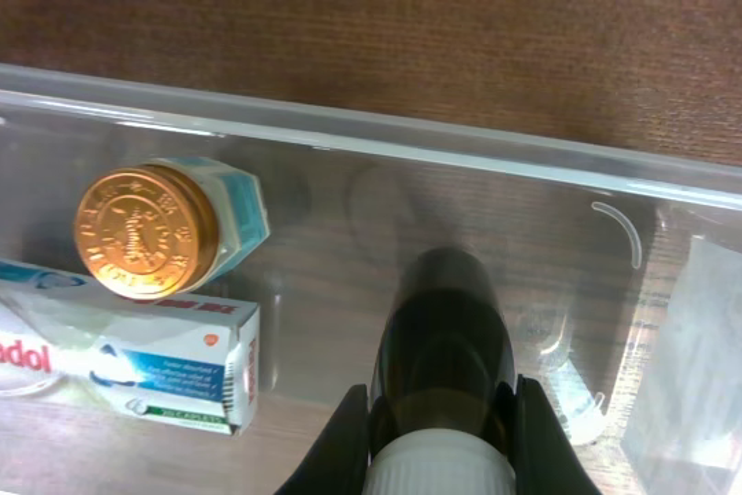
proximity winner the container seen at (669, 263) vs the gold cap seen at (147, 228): gold cap
